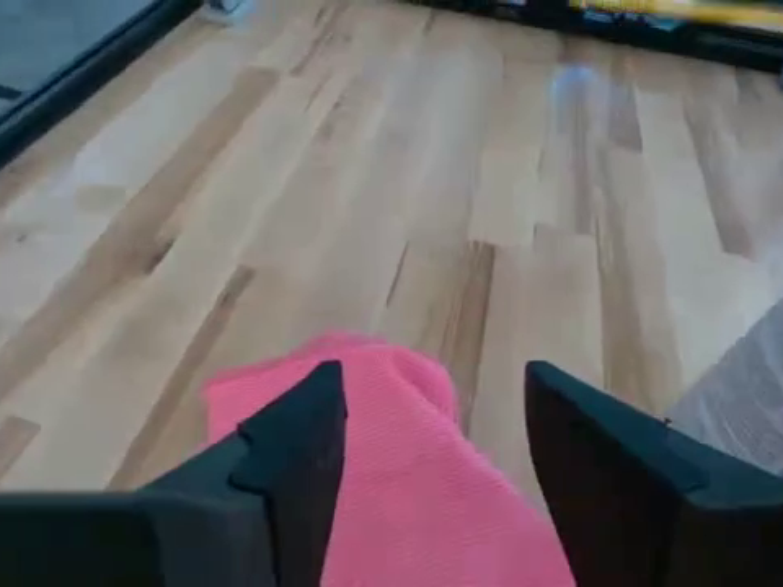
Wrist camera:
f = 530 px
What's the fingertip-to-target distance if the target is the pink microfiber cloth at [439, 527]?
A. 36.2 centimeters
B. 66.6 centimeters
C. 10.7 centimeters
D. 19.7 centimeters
C.

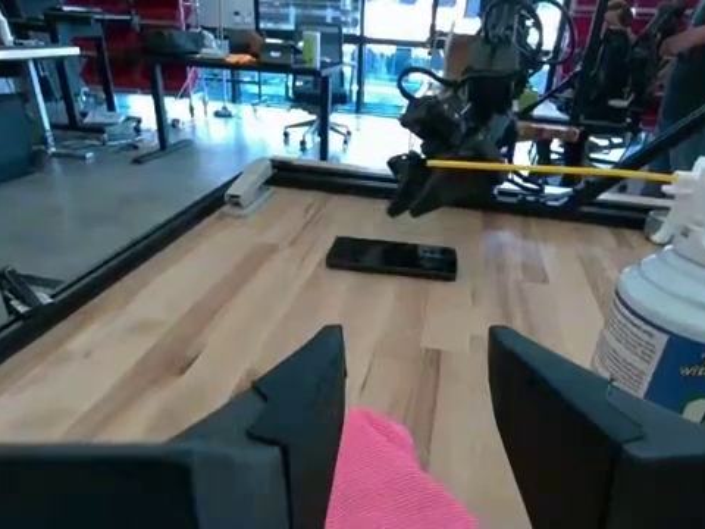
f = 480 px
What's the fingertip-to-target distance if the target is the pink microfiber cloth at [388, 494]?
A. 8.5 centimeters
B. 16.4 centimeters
B.

